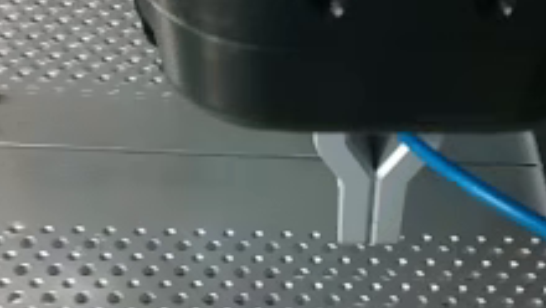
Between the point at (157, 95) and the point at (58, 237), the nearer to the camera turns out to be the point at (58, 237).
The point at (207, 264) is at a depth of 0.50 m.
The z-distance from the camera to the point at (135, 187) is 0.54 m.
Along the camera's viewing axis, the point at (212, 242) is 0.51 m out.
Relative to the camera, the point at (415, 204) sits at a depth of 0.55 m.
The point at (519, 249) appears at a camera distance of 0.53 m.
